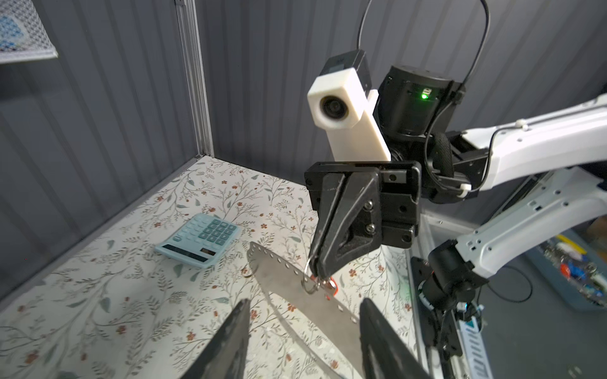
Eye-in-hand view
Report the distance the blue calculator at pixel x=199, y=243 lies ahead of the fingertips along the gripper's heading.
around 12.3 inches
gripper has to go right for the blue calculator at pixel x=199, y=243? (Y/N)
N
